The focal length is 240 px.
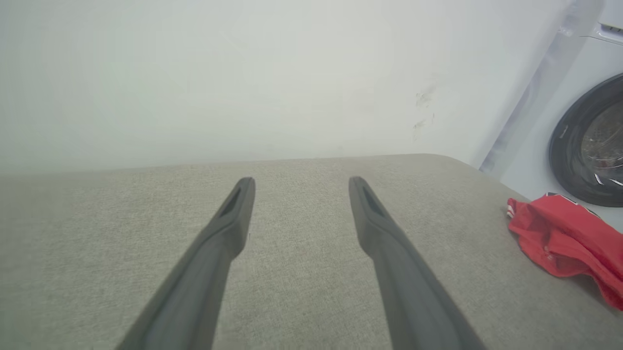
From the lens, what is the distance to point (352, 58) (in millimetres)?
568

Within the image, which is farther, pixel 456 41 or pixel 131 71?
pixel 456 41

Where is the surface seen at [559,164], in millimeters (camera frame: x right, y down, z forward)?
(902, 1, 824)

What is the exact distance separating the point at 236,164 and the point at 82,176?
20.3 centimetres

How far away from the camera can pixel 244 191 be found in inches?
3.50

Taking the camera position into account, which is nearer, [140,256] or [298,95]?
[140,256]

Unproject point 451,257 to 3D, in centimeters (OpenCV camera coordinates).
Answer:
(16.5, 10.8, 27.2)

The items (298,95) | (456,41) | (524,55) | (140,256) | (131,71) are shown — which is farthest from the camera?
(524,55)

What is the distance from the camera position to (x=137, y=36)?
0.393 meters

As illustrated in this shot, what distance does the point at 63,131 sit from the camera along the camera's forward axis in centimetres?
40.9

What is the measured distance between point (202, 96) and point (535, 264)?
59.8 centimetres

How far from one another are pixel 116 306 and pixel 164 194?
0.483ft

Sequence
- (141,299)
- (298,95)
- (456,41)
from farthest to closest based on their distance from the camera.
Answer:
(456,41) > (298,95) > (141,299)

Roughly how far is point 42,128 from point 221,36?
1.159 ft

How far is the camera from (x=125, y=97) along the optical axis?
0.426 m

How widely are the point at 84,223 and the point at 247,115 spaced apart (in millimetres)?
352

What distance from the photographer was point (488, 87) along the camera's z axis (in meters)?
0.792

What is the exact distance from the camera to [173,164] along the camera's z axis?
1.677ft

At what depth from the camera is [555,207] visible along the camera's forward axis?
0.327m

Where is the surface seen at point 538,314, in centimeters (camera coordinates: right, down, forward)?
(23.5, 15.6, 22.9)

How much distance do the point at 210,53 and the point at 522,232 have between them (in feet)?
1.937

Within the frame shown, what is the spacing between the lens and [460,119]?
0.821m

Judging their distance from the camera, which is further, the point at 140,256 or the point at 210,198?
the point at 210,198
